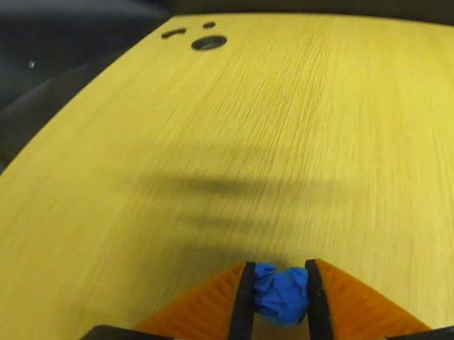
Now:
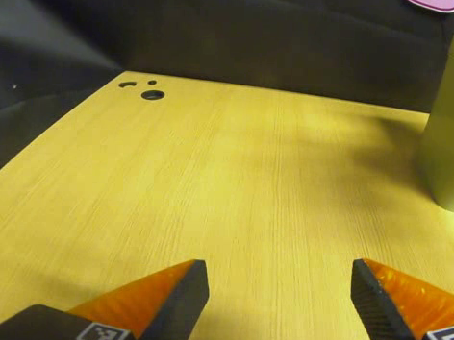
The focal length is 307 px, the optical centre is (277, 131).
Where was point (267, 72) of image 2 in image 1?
out of view
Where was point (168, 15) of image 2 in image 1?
out of view
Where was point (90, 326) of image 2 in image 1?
on the gripper
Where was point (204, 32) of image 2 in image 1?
out of view
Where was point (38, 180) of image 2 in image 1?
[28, 218]
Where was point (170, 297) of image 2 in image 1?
on the gripper
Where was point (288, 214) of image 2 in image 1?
out of view
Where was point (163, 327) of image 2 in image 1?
on the gripper
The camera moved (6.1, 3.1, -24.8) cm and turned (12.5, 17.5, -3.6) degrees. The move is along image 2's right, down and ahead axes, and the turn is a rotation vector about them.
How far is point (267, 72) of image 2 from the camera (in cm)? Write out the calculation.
Match in image 1: out of view, so can't triangulate
Depth ~ 72.2 cm
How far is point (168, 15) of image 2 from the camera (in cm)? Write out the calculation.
Match in image 1: out of view, so can't triangulate
Depth ~ 62.1 cm
